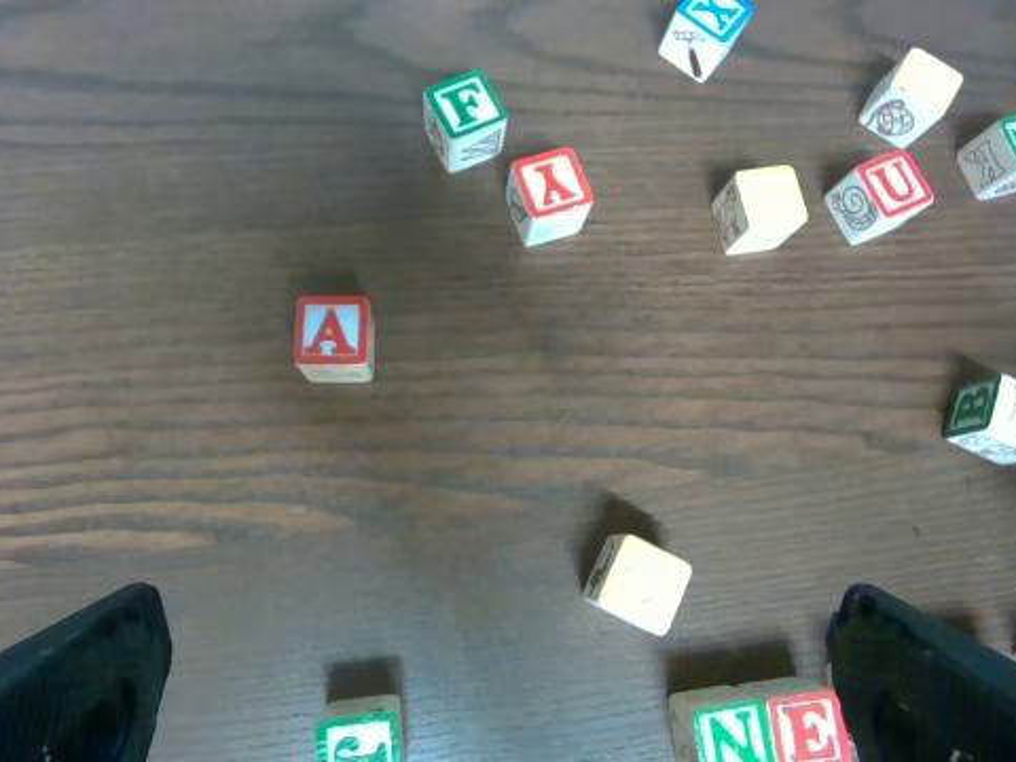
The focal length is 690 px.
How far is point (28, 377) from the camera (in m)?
0.300
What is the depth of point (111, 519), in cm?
28.9
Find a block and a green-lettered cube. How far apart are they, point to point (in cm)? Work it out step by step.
Block: pixel (462, 106), depth ≈ 31.5 cm
Green-lettered cube: pixel (1004, 415), depth ≈ 30.3 cm
Offset across the image ≈ 28.0 cm
Depth offset = 31.5 - 30.3 = 1.2 cm
Straight-line distance = √(offset across the image² + depth offset²) = √(28.0² + 1.2²) = 28.0 cm
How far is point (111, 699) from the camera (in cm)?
8.3
